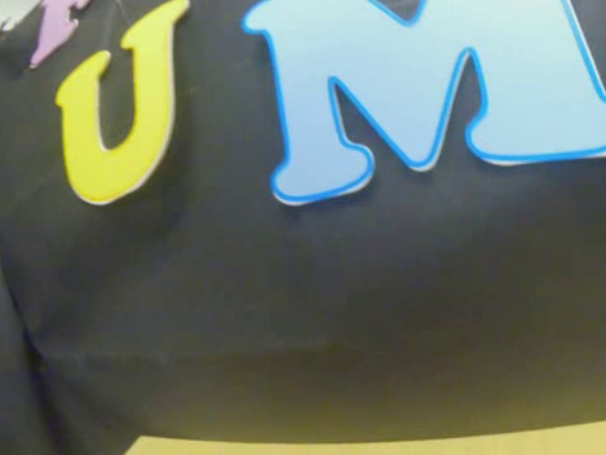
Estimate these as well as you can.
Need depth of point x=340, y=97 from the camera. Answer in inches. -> 15.8in
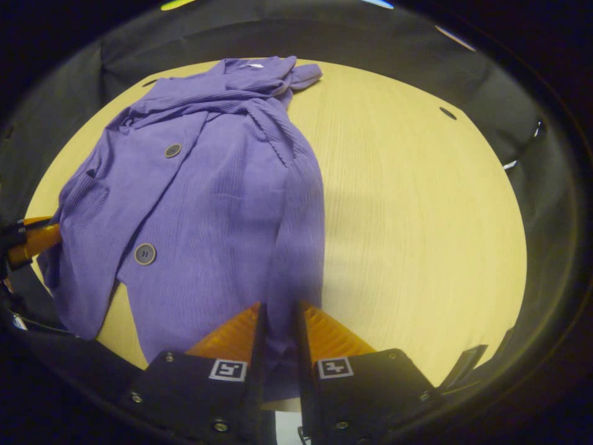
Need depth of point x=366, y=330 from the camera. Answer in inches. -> 5.2in
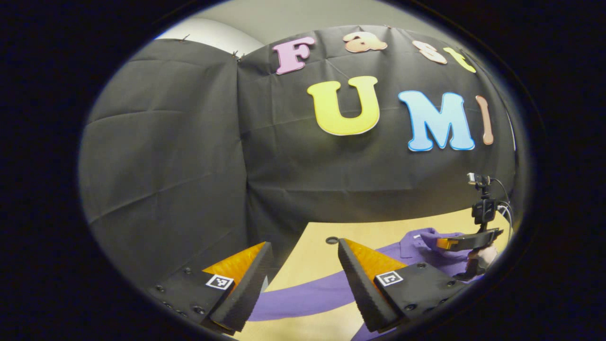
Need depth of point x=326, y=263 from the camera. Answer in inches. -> 18.8in
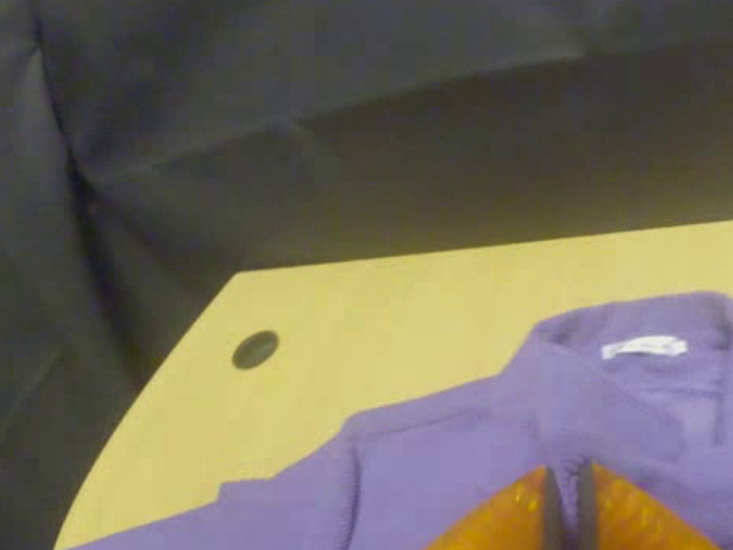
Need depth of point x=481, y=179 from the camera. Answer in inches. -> 18.2in
